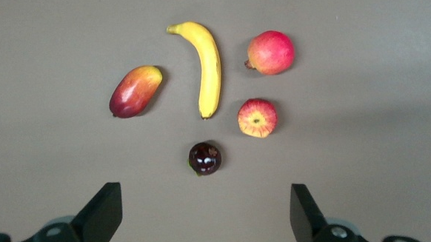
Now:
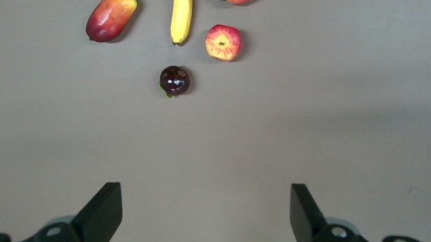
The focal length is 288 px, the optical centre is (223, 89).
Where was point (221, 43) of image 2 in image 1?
[255, 120]
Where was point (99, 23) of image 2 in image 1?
[123, 100]
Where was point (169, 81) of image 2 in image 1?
[200, 161]
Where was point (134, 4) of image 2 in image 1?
[159, 78]
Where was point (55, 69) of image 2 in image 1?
[77, 144]
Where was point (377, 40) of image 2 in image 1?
[429, 106]
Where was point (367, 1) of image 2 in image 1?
[414, 64]
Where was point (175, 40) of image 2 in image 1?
[203, 114]
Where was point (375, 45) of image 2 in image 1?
[428, 112]
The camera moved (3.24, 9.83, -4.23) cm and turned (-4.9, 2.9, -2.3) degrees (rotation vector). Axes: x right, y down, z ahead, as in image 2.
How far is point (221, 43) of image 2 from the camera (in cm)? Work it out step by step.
Match in image 1: (255, 120)
Lens distortion: small
Without the rotation = (255, 120) rotated by (4.9, -2.9, 2.3) degrees = (239, 96)
Disparity in y = 96 − 43 = 53 px
Pixels from centre = 96 − 89 = 7 px
Depth = (focal length × move down − pixels from centre × move ahead) / disparity = (288 × 9.83 − 7 × (-4.23)) / 53 = (2831.04 − (-29.61)) / 53 = 2860.65 / 53 = 54.0 cm
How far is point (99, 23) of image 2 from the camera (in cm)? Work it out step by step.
Match in image 1: (123, 100)
Lens distortion: small
Without the rotation = (123, 100) rotated by (4.9, -2.9, 2.3) degrees = (106, 71)
Disparity in y = 71 − 23 = 48 px
Pixels from centre = 71 − 89 = -18 px
Depth = (focal length × move down − pixels from centre × move ahead) / disparity = (288 × 9.83 − (-18) × (-4.23)) / 48 = (2831.04 − 76.14) / 48 = 2754.9 / 48 = 57.4 cm
